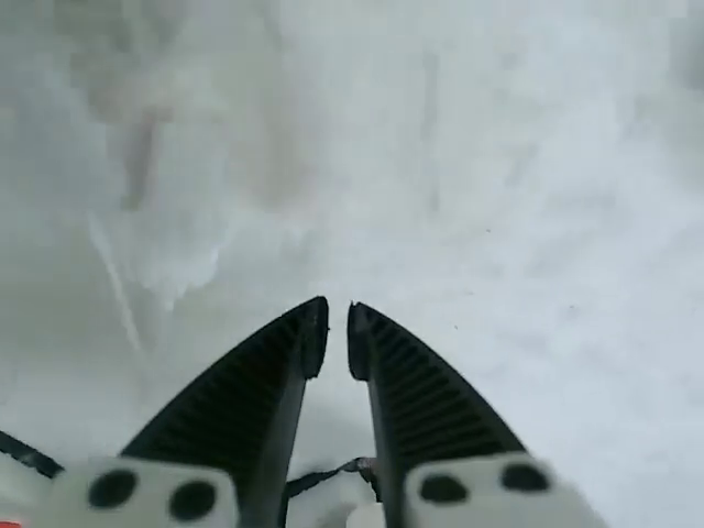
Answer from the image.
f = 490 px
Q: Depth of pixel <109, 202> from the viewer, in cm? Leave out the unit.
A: 14.2
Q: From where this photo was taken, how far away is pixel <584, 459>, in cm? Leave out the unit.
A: 23.0
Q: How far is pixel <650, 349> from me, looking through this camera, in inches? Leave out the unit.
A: 6.9
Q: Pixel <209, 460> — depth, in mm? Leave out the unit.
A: 82
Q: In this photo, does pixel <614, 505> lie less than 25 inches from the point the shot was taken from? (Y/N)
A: Y
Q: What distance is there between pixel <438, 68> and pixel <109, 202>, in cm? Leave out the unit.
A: 9.8
